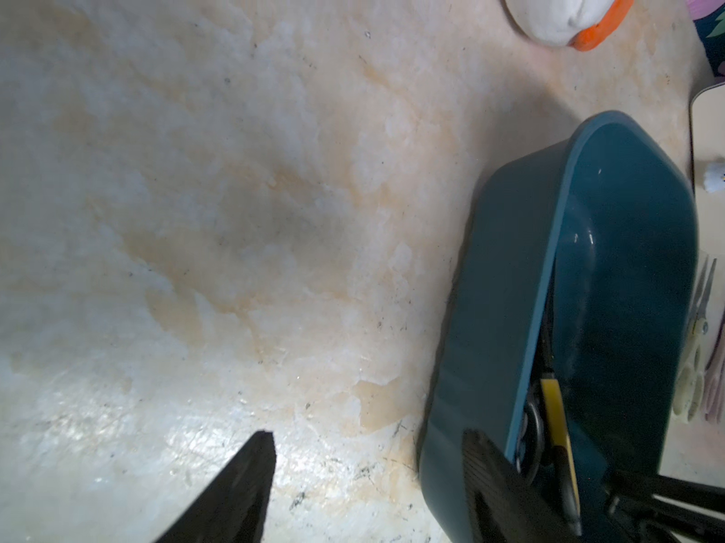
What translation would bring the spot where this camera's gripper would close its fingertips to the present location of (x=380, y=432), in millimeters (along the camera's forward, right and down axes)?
(80, 7, 37)

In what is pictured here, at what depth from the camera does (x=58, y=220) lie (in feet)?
0.37

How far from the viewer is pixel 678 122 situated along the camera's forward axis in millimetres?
315

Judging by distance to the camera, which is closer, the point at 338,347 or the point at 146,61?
the point at 146,61

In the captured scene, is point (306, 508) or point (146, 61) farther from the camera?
point (306, 508)

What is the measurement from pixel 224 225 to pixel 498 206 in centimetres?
14.1

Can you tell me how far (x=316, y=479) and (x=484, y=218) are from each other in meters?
0.17

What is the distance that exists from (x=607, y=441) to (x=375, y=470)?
6.91 inches

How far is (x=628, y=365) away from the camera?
214mm

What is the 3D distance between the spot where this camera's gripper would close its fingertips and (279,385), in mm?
70

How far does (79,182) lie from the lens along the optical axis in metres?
0.11

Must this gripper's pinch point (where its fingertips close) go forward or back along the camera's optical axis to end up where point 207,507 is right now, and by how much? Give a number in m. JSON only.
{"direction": "back", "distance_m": 0.030}

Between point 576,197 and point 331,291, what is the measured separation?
0.20m

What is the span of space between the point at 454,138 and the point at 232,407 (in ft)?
0.60

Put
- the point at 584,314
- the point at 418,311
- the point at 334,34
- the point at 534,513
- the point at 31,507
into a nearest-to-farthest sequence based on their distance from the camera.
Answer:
the point at 534,513, the point at 31,507, the point at 334,34, the point at 418,311, the point at 584,314

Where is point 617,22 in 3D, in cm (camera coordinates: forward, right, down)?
(18.0, 15.8, -14.4)

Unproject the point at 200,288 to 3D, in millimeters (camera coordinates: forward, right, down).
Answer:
(132, -68, 7)

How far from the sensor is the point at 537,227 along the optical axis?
0.14 metres

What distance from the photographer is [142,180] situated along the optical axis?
12.2cm

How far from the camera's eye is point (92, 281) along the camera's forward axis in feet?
0.38

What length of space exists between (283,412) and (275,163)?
0.367 ft

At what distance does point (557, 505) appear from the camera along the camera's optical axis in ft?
0.60

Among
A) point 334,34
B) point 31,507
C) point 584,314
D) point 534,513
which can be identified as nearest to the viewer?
point 534,513

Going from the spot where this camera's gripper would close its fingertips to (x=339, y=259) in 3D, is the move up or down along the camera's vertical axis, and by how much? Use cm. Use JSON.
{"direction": "up", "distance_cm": 5.7}

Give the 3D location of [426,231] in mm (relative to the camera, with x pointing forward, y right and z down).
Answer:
(180, 38, -22)

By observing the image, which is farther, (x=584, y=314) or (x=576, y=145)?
(x=584, y=314)

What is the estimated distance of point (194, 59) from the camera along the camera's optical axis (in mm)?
126
